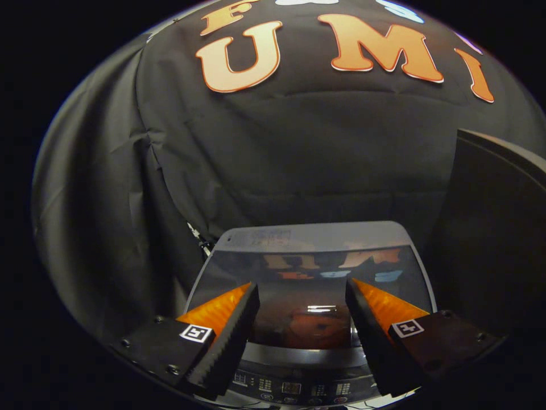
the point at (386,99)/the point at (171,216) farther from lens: The point at (171,216).
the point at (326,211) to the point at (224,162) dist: 427 millimeters.
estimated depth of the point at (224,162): 653 millimeters.
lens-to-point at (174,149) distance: 625 millimeters.
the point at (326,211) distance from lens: 643 millimeters.
